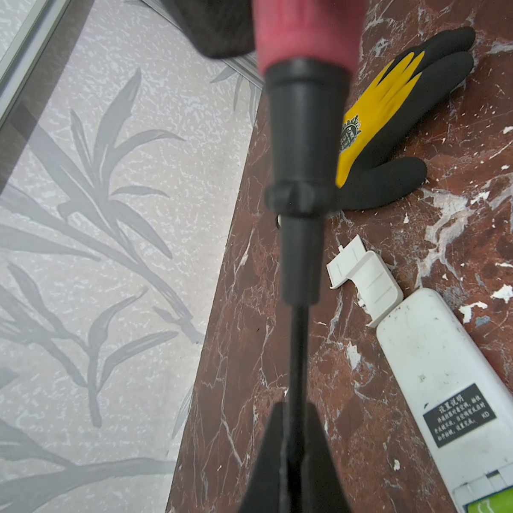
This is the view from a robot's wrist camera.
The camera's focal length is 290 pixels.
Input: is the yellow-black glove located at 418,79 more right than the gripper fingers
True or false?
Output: true
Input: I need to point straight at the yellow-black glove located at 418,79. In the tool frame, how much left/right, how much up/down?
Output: right by 9.9 centimetres and up by 10.2 centimetres
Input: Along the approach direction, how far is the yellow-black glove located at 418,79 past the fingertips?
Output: 20.4 centimetres
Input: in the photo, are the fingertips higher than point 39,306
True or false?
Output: false
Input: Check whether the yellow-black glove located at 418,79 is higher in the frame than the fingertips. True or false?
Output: true
